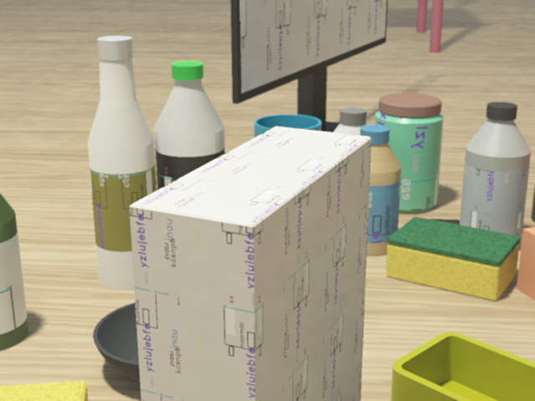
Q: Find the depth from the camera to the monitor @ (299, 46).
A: The depth is 111.5 centimetres.
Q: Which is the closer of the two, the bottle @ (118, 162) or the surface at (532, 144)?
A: The bottle @ (118, 162) is nearer.
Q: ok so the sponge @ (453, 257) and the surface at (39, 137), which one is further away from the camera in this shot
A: The surface at (39, 137).
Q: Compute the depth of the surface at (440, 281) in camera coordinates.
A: Depth: 76.5 centimetres.
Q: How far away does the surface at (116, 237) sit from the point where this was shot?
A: The surface at (116, 237) sits about 74.9 centimetres away.
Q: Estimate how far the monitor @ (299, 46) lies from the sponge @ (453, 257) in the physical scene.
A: Close to 46.6 centimetres.
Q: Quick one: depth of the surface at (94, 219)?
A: Roughly 76.0 centimetres from the viewpoint.
